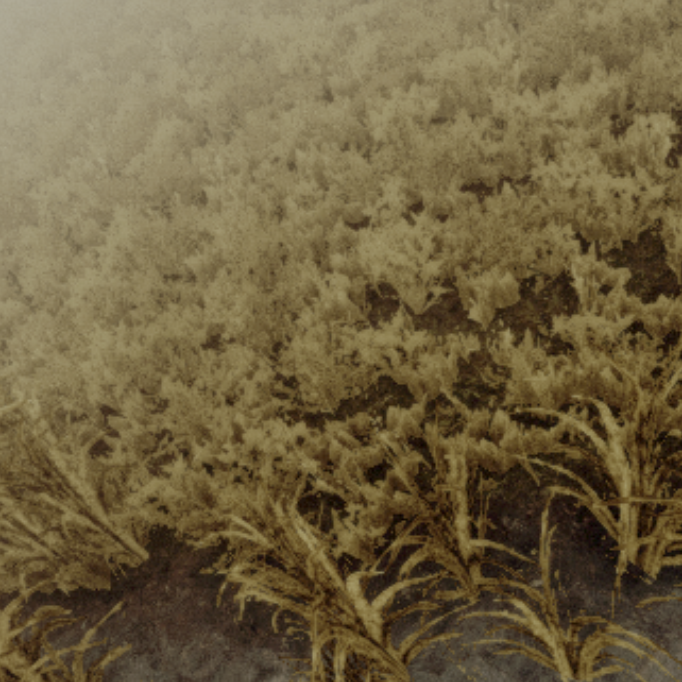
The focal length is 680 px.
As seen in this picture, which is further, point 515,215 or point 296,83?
point 296,83

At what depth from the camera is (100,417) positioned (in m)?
5.26

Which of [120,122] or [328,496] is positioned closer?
[328,496]

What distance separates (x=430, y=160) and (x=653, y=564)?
3.38 meters

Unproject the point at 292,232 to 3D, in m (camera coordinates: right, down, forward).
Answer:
(-0.45, -0.95, 5.83)

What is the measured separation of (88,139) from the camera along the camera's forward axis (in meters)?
8.63

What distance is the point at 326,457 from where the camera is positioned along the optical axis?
14.8 feet

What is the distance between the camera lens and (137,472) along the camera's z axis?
4091mm

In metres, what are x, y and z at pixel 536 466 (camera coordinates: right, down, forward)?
(1.10, 0.72, 4.13)

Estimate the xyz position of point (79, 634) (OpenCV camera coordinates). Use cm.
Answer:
(-170, 188, 427)

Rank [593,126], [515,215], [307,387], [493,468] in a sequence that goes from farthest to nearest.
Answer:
[593,126], [515,215], [307,387], [493,468]

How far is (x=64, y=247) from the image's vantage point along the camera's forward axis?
656 cm

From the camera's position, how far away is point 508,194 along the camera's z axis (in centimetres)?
521

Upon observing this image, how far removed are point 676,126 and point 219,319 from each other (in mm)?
3877

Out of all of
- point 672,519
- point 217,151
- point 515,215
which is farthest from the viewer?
point 217,151

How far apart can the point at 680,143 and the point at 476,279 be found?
2136mm

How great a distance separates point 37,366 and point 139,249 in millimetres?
1402

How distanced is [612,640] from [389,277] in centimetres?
278

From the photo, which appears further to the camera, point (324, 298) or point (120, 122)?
point (120, 122)

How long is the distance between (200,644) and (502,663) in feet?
5.57

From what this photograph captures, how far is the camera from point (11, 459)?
3746mm

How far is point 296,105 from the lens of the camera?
24.6 feet

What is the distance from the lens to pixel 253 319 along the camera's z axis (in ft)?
16.8
